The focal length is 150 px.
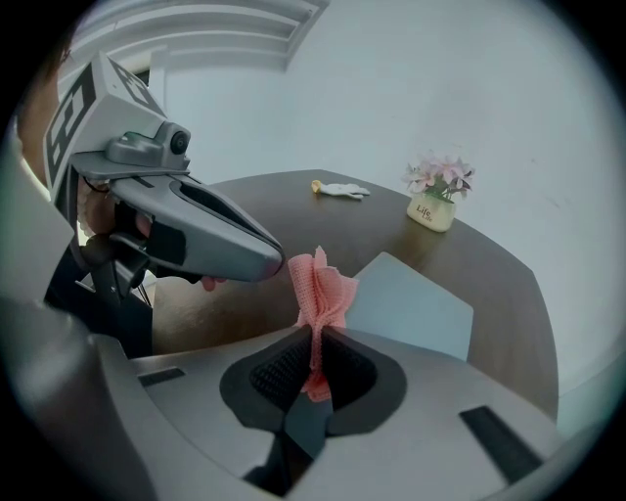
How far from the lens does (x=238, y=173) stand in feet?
3.46

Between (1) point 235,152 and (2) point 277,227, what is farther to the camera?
(1) point 235,152

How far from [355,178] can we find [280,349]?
88.7 centimetres

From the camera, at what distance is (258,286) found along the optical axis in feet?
0.59

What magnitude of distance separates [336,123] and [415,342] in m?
1.06

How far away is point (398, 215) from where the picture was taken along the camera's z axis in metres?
0.39

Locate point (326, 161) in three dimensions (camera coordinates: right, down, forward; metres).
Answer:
(0.078, -0.612, 0.921)

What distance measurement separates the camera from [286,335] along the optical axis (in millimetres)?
88

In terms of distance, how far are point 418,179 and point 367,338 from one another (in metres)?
0.36

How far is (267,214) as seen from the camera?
0.35m

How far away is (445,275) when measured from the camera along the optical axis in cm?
20.5

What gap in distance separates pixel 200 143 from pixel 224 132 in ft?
0.67

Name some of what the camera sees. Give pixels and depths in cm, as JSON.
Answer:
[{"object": "notebook", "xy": [416, 305], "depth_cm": 15.0}, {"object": "bunched pink cloth", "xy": [318, 290], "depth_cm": 11.7}]

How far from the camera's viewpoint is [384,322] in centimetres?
13.6

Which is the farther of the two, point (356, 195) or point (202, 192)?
point (356, 195)

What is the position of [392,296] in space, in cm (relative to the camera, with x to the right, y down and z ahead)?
(9.2, 5.3, 16.1)

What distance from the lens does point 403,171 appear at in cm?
56.3

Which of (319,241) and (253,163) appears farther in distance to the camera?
(253,163)
